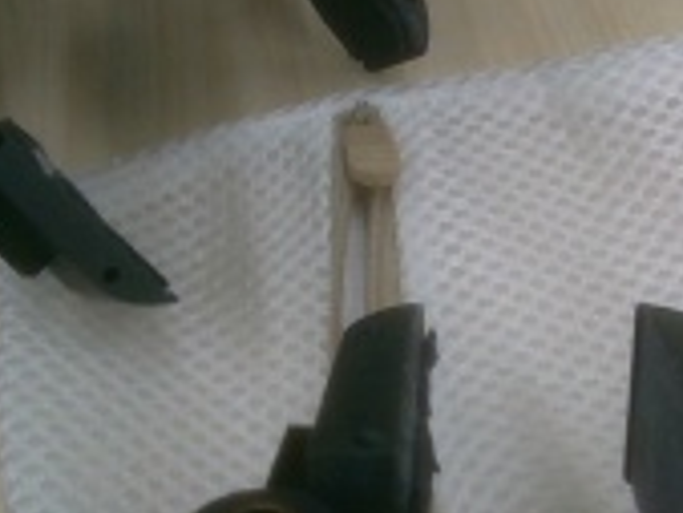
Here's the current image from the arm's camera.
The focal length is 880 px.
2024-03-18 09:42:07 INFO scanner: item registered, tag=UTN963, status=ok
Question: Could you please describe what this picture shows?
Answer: It shows a white, dimpled mesh-like material with a narrow tan piece that looks like a zipper, lying on a pale wood-like surface with dark gripper parts around it.

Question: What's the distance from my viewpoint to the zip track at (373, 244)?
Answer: 17.0 centimeters.

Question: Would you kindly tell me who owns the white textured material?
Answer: I'm sorry, but the photo doesn't show who owns it.

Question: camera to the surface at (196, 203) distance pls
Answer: 18.6 centimeters.

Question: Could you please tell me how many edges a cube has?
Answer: Twelve edges

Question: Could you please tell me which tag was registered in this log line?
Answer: The tag is UTN963.

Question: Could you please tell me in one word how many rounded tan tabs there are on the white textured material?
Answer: One

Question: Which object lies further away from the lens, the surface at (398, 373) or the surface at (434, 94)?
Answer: The surface at (434, 94).

